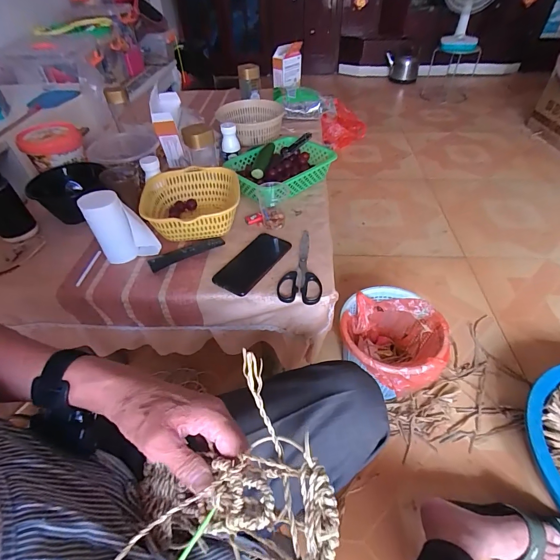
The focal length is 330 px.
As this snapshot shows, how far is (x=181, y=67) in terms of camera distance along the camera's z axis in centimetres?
185.5

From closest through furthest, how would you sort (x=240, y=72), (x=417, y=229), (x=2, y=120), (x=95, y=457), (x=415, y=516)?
1. (x=95, y=457)
2. (x=415, y=516)
3. (x=2, y=120)
4. (x=240, y=72)
5. (x=417, y=229)

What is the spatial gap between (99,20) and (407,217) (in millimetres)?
1545

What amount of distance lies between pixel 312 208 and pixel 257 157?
0.202 m

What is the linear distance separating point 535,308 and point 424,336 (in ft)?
1.769

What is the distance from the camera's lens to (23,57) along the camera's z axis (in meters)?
1.160

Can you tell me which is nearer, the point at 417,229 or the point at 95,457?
the point at 95,457

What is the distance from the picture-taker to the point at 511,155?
1764 mm

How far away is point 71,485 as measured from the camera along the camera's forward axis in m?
0.279

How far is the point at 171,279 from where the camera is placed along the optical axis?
601 millimetres

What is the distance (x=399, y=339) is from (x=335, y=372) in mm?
543

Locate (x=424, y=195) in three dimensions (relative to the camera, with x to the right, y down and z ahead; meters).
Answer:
(0.661, -0.387, 1.491)

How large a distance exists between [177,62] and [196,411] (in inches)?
84.33

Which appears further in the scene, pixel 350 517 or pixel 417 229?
pixel 417 229

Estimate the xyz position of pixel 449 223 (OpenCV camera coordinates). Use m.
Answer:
(0.704, -0.236, 1.355)

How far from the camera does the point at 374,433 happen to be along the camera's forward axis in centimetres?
40.0

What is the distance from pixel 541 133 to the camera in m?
1.847

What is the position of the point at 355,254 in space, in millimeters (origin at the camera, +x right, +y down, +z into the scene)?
(295, -100, 1270)

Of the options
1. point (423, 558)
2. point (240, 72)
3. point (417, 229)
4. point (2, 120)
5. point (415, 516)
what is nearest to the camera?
point (423, 558)

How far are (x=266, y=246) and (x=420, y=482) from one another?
632 mm

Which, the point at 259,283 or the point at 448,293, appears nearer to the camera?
the point at 259,283

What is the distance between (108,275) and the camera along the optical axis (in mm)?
618

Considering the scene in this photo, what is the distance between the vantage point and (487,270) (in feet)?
3.843
